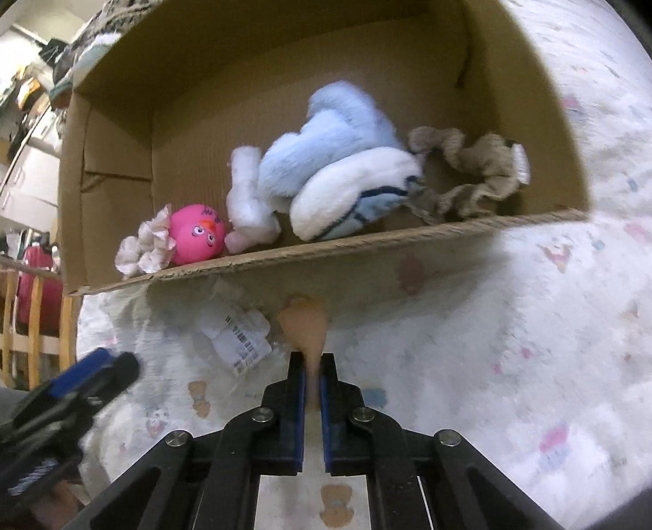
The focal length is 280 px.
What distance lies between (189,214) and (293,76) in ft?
0.42

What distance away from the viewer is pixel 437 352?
0.12 metres

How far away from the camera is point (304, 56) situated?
169 mm

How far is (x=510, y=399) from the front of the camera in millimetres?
98

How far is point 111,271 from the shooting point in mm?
171

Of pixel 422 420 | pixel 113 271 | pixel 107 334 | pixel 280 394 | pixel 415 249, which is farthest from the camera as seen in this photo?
pixel 107 334

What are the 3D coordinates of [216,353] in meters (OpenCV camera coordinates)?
(-0.074, 0.059, 0.170)

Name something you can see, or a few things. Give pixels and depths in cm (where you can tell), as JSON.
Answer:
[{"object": "white frilly scrunchie", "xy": [145, 251], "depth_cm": 16.6}, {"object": "open cardboard box", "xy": [109, 170], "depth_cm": 17.1}, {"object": "white barcode tag", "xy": [238, 336], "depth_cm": 16.2}, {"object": "beige scrunchie", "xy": [466, 179]}, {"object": "pink bag", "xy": [50, 304]}, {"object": "pink round toy", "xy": [198, 239], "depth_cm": 16.1}]

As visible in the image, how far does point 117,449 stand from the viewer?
0.550 ft

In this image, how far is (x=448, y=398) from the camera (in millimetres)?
113

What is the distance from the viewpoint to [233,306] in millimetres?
170

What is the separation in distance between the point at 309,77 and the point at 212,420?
25.6cm

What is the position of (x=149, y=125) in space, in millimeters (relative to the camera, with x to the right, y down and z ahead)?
(-176, -149, 212)

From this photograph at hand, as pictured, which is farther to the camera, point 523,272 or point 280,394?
point 523,272

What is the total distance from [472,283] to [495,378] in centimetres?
4.9

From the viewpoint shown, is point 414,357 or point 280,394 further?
point 414,357

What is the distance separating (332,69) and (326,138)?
0.366 feet

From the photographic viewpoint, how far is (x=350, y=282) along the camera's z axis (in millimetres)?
154
